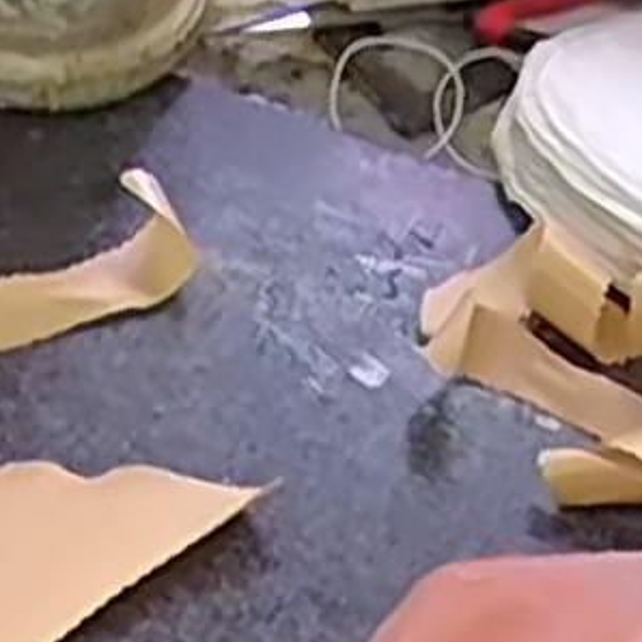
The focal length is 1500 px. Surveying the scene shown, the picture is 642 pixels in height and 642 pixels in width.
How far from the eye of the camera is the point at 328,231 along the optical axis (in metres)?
0.480

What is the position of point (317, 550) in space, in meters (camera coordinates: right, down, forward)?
(-0.001, 0.062, 0.407)

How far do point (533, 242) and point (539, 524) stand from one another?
9.0 cm

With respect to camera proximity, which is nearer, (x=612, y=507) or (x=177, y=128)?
(x=612, y=507)

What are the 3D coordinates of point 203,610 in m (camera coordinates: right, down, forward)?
(-0.030, 0.075, 0.393)

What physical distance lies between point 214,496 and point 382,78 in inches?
7.75

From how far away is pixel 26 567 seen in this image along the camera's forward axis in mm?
394

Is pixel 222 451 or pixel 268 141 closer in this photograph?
pixel 222 451

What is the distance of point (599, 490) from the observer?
1.342 feet

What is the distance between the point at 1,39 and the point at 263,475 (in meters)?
0.172

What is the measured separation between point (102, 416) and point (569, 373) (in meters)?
0.135

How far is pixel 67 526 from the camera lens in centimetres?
40.3

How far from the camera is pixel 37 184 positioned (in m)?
0.490

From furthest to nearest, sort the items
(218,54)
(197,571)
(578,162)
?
(218,54)
(578,162)
(197,571)

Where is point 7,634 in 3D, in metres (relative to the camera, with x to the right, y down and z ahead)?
(-0.078, 0.078, 0.381)

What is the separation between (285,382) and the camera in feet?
1.448

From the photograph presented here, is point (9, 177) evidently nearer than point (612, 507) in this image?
No

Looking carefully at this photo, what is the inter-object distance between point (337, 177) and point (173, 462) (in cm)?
12.0

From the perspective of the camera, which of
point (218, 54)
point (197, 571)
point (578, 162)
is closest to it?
point (197, 571)

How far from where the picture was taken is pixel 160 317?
452mm

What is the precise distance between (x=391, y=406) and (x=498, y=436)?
0.033m

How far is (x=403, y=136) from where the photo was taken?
0.535 m

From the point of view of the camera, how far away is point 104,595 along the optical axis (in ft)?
1.284
